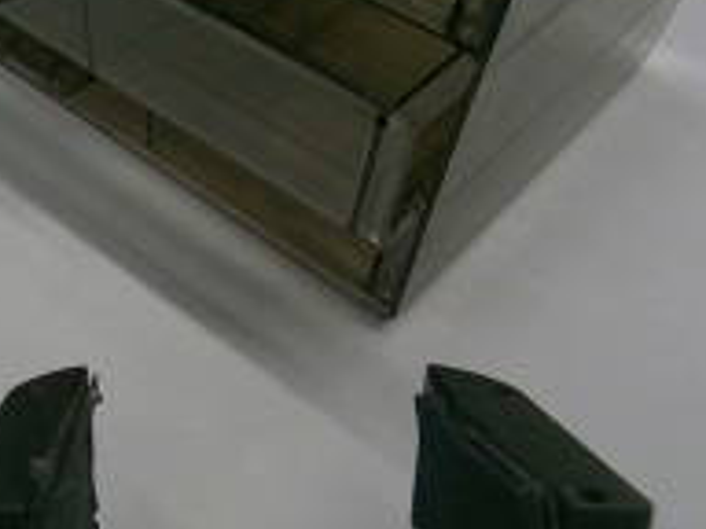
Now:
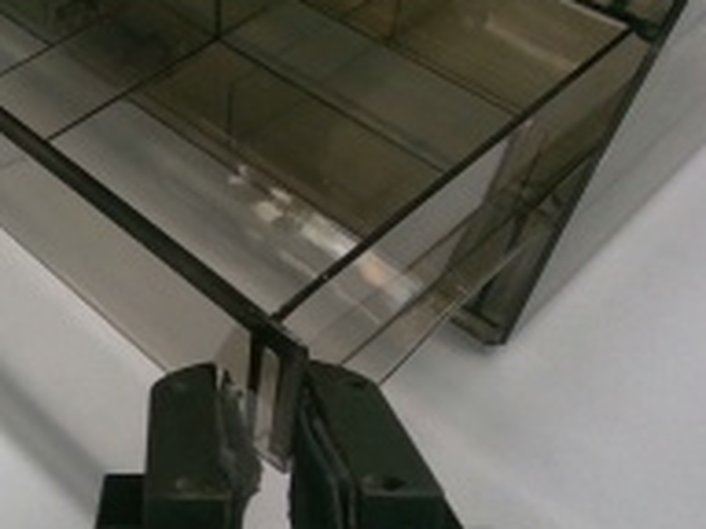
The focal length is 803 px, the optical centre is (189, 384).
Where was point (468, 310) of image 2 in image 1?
[362, 287]
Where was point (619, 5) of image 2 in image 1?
[451, 33]
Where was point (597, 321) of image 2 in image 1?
[479, 295]
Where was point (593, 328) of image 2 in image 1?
[476, 302]
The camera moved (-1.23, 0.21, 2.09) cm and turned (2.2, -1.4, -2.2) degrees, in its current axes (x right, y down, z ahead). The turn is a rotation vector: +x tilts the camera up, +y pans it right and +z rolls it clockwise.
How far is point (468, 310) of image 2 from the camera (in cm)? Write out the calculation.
Match in image 1: (362, 287)
Lens distortion: small
Corrected for the turn = (362, 287) rotated by (-2.2, 1.4, 2.2) degrees = (385, 325)
Disparity in x = 385 - 468 = -83 px
Pixels from centre = 385 - 189 = 196 px
Depth = (focal length * move right - pixels from centre * move ahead) / disparity = (803 * (-1.23) - 196 * 2.09) / (-83) = (-987.69 - 409.64) / (-83) = -1397.33 / (-83) = 16.8 cm
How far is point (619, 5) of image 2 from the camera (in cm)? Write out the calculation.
Match in image 1: (451, 33)
Lens distortion: small
Corrected for the turn = (451, 33) rotated by (-2.2, 1.4, 2.2) degrees = (481, 77)
Disparity in x = 481 - 619 = -138 px
Pixels from centre = 481 - 189 = 292 px
Depth = (focal length * move right - pixels from centre * move ahead) / disparity = (803 * (-1.23) - 292 * 2.09) / (-138) = (-987.69 - 610.28) / (-138) = -1597.97 / (-138) = 11.6 cm
